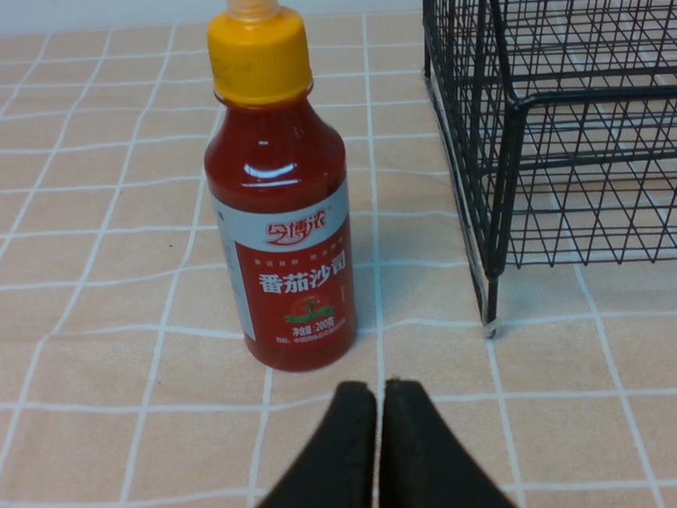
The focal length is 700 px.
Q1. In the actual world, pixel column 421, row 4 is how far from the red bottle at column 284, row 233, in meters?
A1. The vector from pixel column 421, row 4 to the red bottle at column 284, row 233 has a length of 0.383m.

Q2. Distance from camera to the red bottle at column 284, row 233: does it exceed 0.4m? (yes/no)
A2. No.

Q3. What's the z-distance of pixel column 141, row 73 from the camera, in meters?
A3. Relative to the camera, pixel column 141, row 73 sits at a depth of 0.514m.

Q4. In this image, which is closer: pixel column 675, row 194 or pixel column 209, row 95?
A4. Checking pixel column 675, row 194 against pixel column 209, row 95, the one with less depth is pixel column 675, row 194.

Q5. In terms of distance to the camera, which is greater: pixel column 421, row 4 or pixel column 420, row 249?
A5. Ranking pixel column 421, row 4 and pixel column 420, row 249 by depth, the farther comes out as pixel column 421, row 4.

